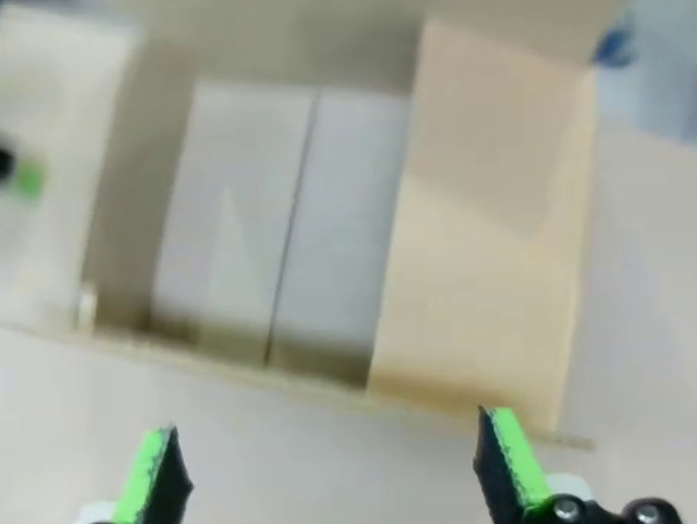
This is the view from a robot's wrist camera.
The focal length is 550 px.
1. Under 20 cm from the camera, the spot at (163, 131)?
No
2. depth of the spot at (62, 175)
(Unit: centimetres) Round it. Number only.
38
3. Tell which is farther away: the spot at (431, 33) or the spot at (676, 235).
spot at (676, 235)
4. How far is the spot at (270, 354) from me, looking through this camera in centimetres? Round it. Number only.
46
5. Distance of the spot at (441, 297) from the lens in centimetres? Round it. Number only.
34
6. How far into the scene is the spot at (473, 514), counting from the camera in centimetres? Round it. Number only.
42
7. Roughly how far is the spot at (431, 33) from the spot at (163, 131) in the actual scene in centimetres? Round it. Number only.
26
